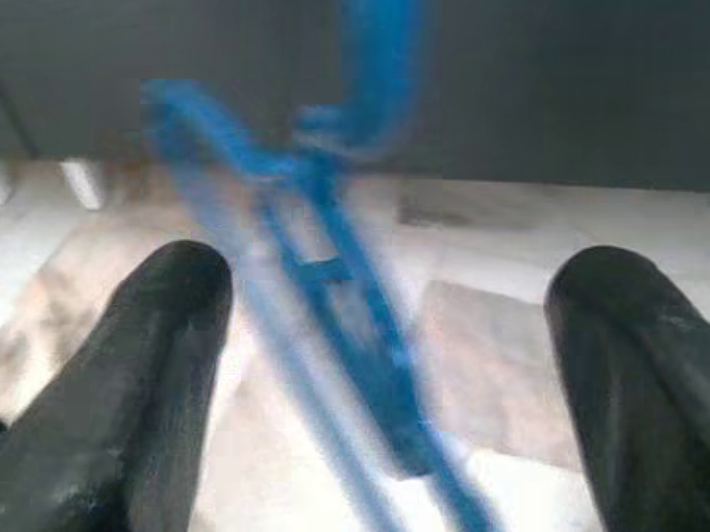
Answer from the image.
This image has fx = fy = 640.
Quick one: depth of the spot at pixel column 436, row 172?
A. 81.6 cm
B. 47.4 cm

A. 81.6 cm

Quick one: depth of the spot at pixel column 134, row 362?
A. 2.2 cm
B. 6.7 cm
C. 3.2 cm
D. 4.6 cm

B. 6.7 cm

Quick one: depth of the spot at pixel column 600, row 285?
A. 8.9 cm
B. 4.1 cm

A. 8.9 cm

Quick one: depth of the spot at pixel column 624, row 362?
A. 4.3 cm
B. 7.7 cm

B. 7.7 cm

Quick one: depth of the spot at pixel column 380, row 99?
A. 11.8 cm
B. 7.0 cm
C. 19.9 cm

B. 7.0 cm

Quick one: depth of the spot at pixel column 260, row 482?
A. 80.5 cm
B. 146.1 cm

A. 80.5 cm

